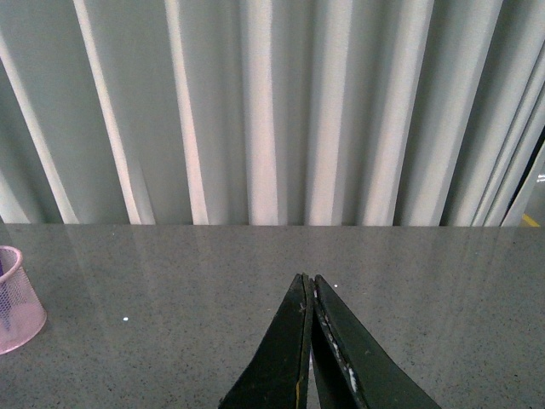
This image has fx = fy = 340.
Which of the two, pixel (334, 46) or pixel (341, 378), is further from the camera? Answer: Pixel (334, 46).
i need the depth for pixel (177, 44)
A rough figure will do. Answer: 48 cm.
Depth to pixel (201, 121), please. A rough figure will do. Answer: 56 cm.
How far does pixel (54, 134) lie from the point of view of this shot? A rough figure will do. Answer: 57 cm.
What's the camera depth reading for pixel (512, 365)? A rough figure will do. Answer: 38 cm.
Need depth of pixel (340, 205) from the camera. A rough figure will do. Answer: 64 cm.
